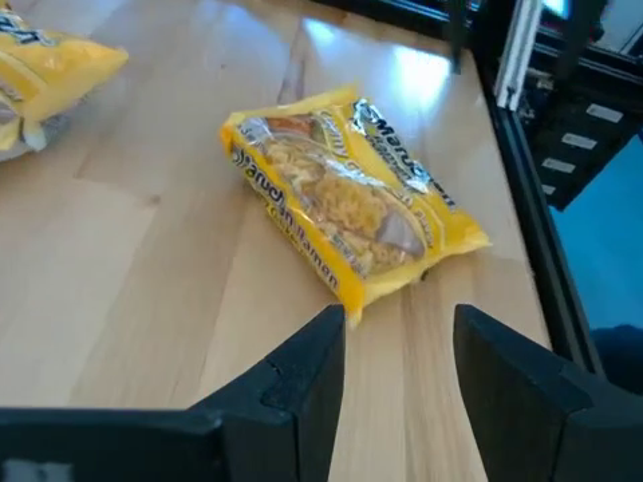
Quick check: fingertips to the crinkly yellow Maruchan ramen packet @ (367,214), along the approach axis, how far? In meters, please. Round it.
~0.12 m.
